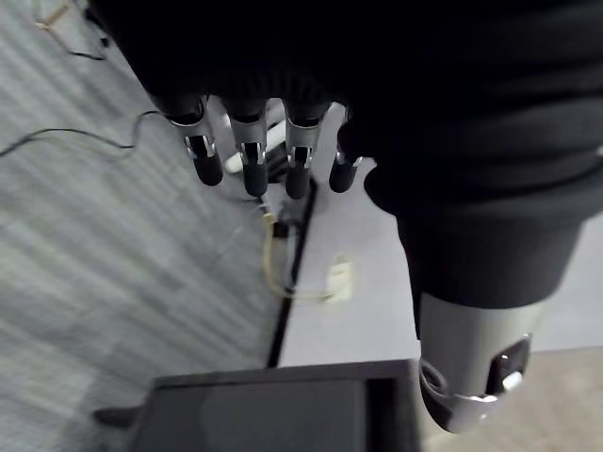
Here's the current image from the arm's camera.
- the spot at pixel (175,337) → the spot at pixel (275,437) length (metres): 0.558
- the spot at pixel (250,374) or the spot at pixel (175,337) in front: spot at pixel (250,374)
- farther one between the spot at pixel (390,262) and the spot at pixel (275,437): spot at pixel (390,262)
- Euclidean the spot at pixel (390,262)–the spot at pixel (250,374) (metres): 0.735
- depth difference (the spot at pixel (170,291) farther than the spot at pixel (464,345)) (metres): 0.636
